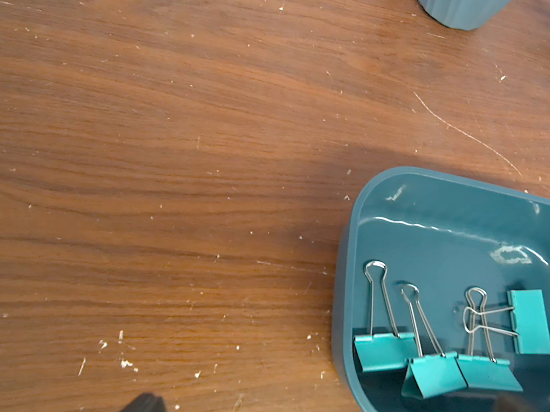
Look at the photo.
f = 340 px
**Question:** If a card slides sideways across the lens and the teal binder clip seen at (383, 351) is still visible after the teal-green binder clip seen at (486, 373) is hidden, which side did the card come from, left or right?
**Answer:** Right.

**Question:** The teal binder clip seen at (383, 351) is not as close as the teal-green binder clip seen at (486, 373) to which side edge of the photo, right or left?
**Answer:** Right.

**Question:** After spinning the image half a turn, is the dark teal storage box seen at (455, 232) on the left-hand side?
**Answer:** Yes.

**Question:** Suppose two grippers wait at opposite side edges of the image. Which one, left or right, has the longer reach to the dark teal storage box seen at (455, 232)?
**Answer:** Left.

